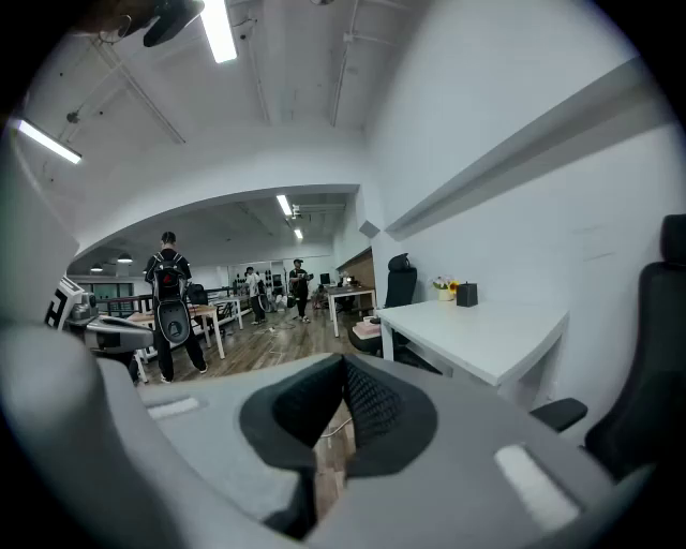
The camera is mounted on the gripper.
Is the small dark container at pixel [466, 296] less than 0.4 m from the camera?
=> no
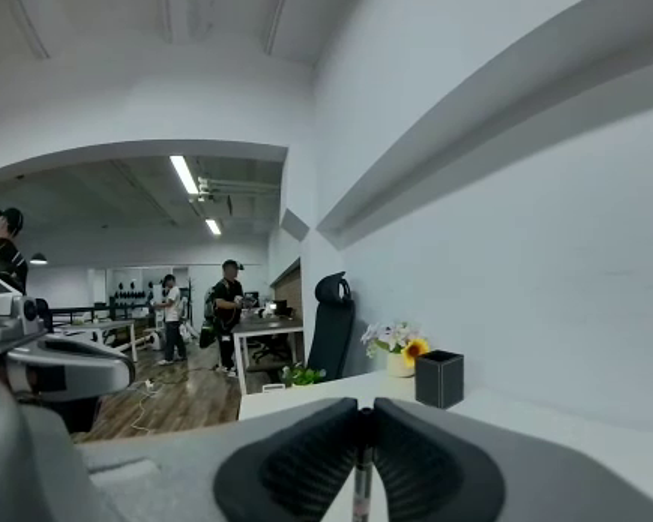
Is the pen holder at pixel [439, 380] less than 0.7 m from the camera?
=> yes
